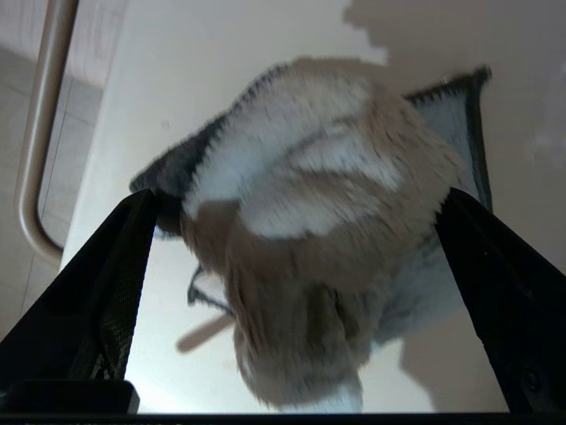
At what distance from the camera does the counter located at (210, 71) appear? 15.9 centimeters from the camera.
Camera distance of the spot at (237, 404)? Looks like 19.5 centimeters.
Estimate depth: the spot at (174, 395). Around 19.6 centimeters.
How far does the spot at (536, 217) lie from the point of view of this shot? Roughly 16.1 centimeters from the viewpoint.
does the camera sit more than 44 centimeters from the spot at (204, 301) no
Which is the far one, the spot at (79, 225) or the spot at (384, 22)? I'd go with the spot at (79, 225).
